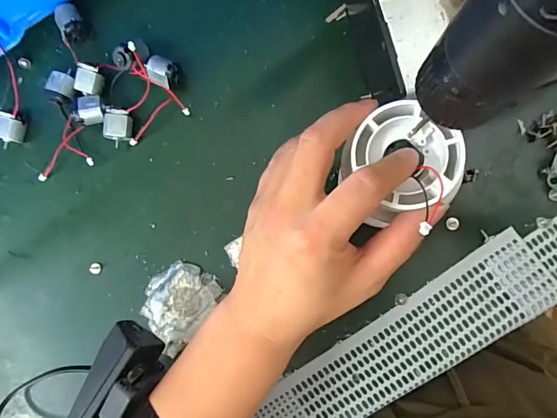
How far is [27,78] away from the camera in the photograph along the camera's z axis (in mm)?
320

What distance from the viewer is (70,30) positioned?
0.983 feet

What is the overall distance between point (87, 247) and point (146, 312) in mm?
68

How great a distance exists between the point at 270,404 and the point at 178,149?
196 millimetres

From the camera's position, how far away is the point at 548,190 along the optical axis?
272 mm

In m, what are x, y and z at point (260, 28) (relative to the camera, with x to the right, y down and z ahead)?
(-0.013, -0.133, 0.307)

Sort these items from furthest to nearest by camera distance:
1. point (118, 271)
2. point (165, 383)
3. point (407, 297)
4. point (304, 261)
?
1. point (118, 271)
2. point (407, 297)
3. point (165, 383)
4. point (304, 261)

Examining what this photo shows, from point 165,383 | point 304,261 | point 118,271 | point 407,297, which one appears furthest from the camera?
point 118,271

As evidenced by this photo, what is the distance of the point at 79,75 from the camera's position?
0.974 feet

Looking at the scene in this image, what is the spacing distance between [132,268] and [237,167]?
0.109 m

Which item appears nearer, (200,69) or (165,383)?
(165,383)

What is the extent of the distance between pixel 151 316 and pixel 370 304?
0.158 meters

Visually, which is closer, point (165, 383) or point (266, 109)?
point (165, 383)

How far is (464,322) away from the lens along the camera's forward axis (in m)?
0.272

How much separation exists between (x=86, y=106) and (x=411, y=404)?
32.3 cm

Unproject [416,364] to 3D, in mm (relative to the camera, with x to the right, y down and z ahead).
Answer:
(92, 103, 273)

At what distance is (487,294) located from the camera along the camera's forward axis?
0.272 m

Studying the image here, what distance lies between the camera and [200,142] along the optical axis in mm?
304

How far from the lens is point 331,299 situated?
0.205 metres

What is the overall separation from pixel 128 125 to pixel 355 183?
191 millimetres

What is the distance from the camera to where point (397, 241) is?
0.205 meters

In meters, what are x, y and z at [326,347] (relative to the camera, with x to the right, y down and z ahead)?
(0.033, 0.096, 0.284)

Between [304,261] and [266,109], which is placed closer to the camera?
[304,261]
